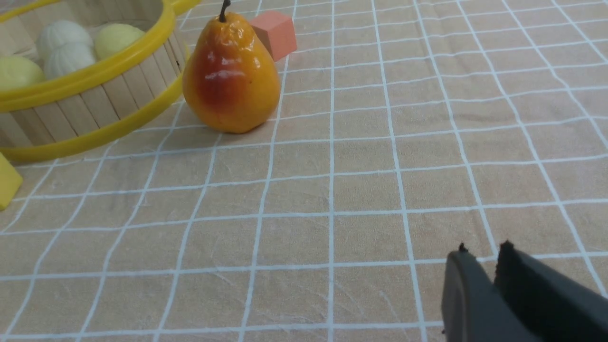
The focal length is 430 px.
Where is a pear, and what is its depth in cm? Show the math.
Location: (232, 76)
Endpoints: (198, 39), (266, 121)
Size in the image = sqrt((266 - 198)^2 + (121 - 39)^2) = 107 px
Real size ≈ 8.1 cm
Distance = focal length * real size / size in the image = 430 * 8.1 / 107 = 32.6 cm
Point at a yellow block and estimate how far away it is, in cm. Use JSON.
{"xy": [7, 183], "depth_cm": 33.9}
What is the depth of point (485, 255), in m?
0.25
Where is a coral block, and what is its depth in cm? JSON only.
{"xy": [276, 34], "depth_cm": 43.3}
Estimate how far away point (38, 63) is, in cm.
45.2
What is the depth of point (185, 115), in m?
0.40
